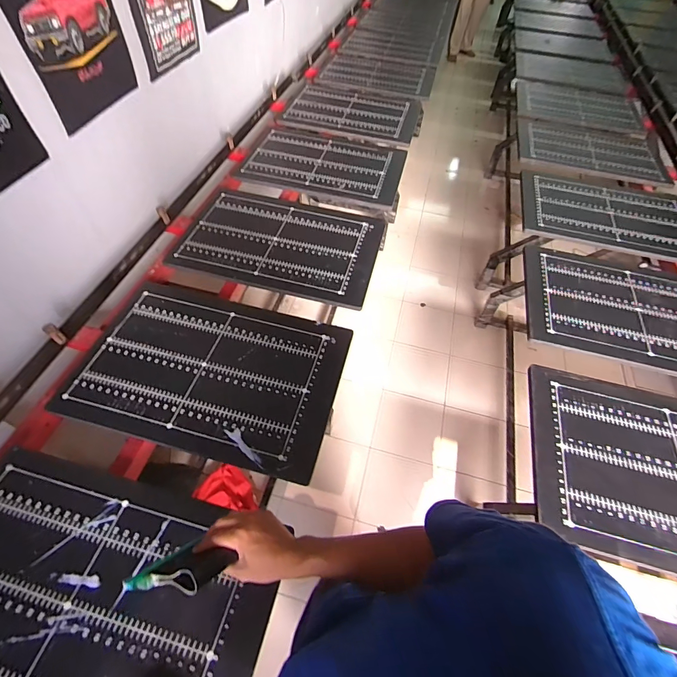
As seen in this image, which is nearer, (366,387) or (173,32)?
(173,32)

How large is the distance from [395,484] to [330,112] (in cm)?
182.4

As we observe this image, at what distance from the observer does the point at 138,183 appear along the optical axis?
3.814 ft

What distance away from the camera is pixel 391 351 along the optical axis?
202.0 cm

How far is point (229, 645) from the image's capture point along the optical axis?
1.938 feet

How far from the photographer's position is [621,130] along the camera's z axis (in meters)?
2.099

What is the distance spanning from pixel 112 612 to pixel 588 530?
2.861 ft

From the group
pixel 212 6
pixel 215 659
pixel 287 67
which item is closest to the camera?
pixel 215 659

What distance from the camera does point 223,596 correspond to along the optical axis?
0.620 m

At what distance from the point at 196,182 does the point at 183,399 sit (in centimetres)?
89.5

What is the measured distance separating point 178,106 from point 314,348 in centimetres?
105.4

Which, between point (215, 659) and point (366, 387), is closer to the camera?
point (215, 659)

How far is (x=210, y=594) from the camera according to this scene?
622 millimetres

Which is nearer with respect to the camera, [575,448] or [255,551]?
[255,551]

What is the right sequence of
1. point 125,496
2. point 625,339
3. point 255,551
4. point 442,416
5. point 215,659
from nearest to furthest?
point 255,551, point 215,659, point 125,496, point 625,339, point 442,416

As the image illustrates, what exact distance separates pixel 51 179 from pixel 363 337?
1443 millimetres

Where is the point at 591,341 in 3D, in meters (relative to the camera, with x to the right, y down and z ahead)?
(0.690, 0.008, 0.999)

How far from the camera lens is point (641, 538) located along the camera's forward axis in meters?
0.719

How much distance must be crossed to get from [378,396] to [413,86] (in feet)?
5.758

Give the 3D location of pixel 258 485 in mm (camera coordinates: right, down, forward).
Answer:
(-351, 646, 1607)

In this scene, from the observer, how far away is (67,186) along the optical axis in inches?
36.29

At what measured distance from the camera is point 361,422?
1.815 metres

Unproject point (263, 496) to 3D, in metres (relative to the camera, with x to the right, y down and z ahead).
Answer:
(-0.307, 0.649, 1.504)
